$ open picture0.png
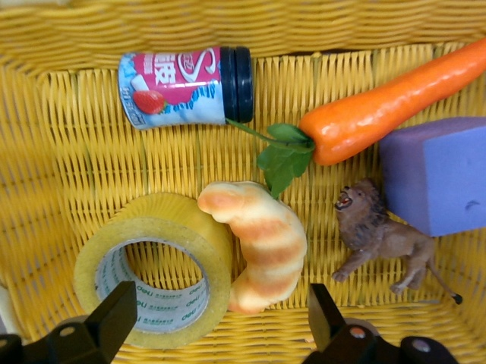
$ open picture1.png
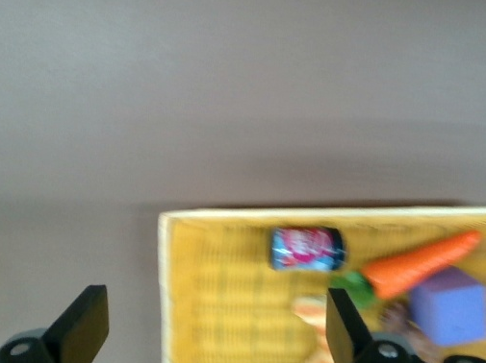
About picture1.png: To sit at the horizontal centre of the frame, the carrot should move left.
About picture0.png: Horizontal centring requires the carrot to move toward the left.
